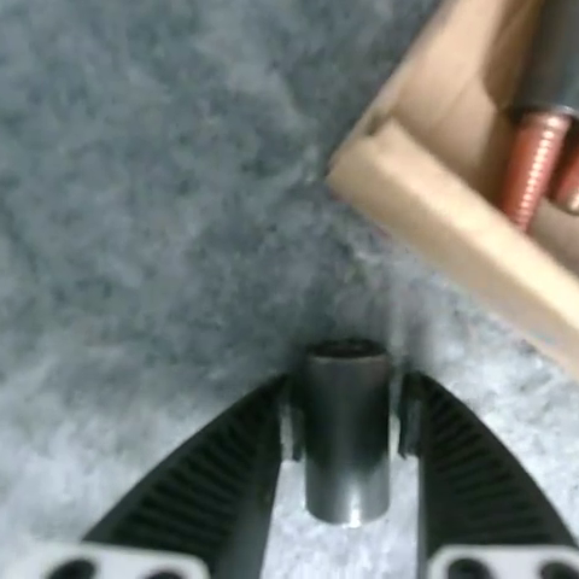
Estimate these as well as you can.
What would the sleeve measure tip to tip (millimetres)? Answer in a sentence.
The overall length of the sleeve works out to 35 millimetres.
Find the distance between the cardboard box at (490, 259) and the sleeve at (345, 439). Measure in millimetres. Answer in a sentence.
The vector from the cardboard box to the sleeve has a length of 51 millimetres.
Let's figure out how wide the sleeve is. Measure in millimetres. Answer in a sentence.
To grasp the sleeve, the gripper must open about 17 millimetres.
